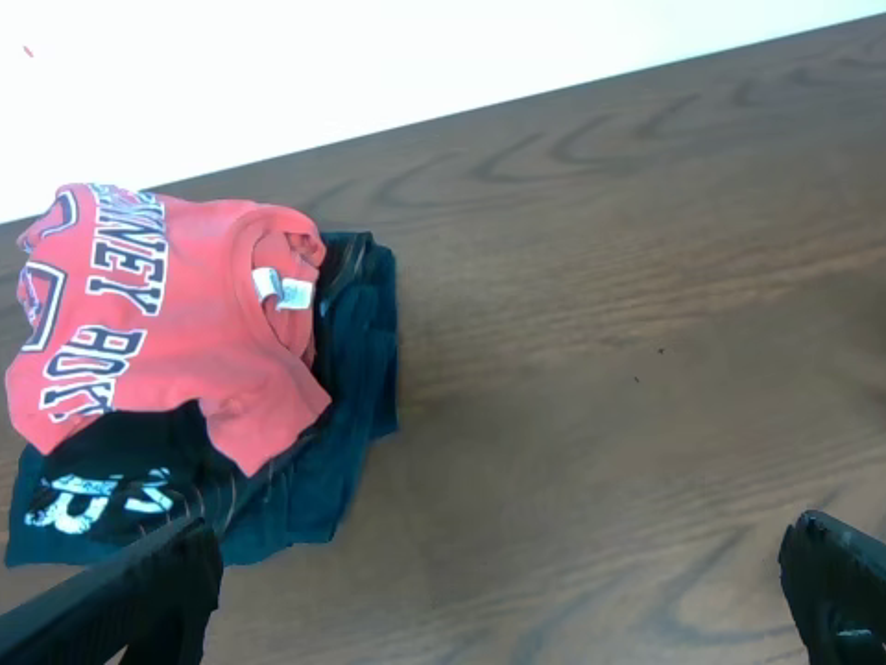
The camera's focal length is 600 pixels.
side-to-side offset of the folded black garment seen at (102, 490) from fingertips
I need it in inches.
left by 10.9
What is the projected distance from the fingertips to the T-shirt seen at (150, 305) along the approach direction? I need it in inches.
11.9
What lateral correction lines the TCP up with the T-shirt seen at (150, 305)? I need it in inches.
left by 9.5
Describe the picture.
A small pile of clothes, with a red printed shirt on top of darker garments, sits on a brown wood-grain surface, with dark gripper fingers at the bottom corners.
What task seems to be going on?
The robot seems to be folding or stacking clothes on a table.
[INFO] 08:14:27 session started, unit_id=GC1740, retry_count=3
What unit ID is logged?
GC1740
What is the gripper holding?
Nothing, it looks open and empty
